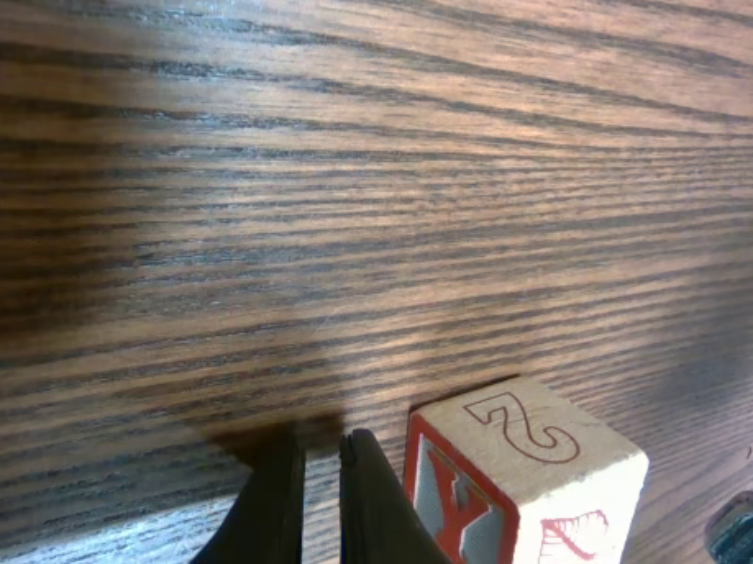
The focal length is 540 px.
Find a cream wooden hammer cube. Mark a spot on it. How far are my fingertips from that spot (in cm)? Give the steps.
Where the fingertips would meet: at (308, 459), depth ~ 9.5 cm
Cream wooden hammer cube: at (520, 476), depth ~ 8.7 cm
Forward = object depth - fingertip depth = 8.7 - 9.5 = -0.8 cm
Right of the fingertips ~ 3.5 cm
Down from the fingertips ~ 0.0 cm
Straight-line distance = sqrt(forward**2 + right**2 + down**2) = sqrt((-0.8)**2 + 3.5**2 + 0.0**2) = 3.6 cm
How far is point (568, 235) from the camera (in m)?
0.109
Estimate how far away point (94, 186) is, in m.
0.068
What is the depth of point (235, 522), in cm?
6.4
